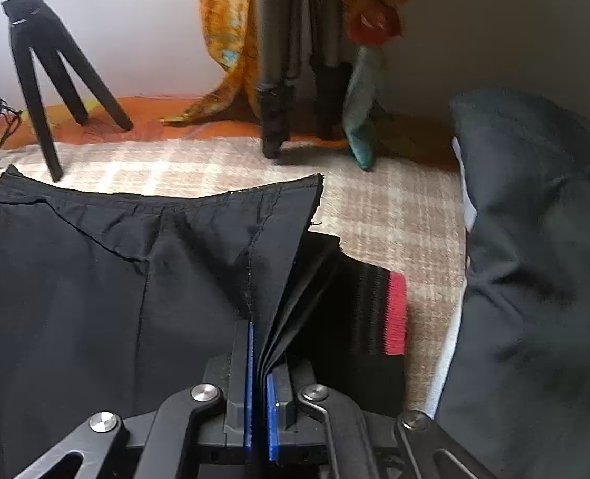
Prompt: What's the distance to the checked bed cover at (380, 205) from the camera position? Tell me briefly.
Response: The depth is 19 centimeters.

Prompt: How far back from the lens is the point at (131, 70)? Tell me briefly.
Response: 22 centimeters from the camera.

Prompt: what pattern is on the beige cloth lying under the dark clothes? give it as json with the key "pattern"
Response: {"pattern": "checked"}

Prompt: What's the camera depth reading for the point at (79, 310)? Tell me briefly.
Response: Its depth is about 16 centimeters.

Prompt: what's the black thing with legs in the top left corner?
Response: a small tripod

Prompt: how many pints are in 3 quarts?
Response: there are 6 pints in 3 quarts.

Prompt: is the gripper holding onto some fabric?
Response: yes, dark fabric

